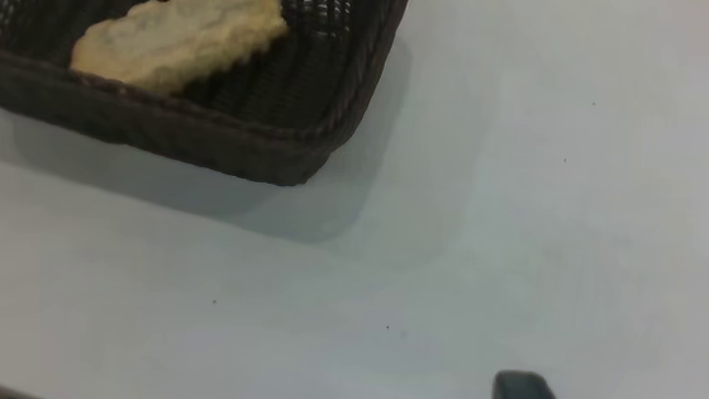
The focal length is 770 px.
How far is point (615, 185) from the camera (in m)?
0.523
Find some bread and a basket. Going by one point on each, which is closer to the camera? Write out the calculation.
Bread: at (180, 33), depth: about 51.0 cm
Basket: at (337, 114), depth: about 42.3 cm
Compare the depths: 42.3 < 51.0
Answer: basket
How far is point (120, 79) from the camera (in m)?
0.489
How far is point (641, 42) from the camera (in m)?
0.590
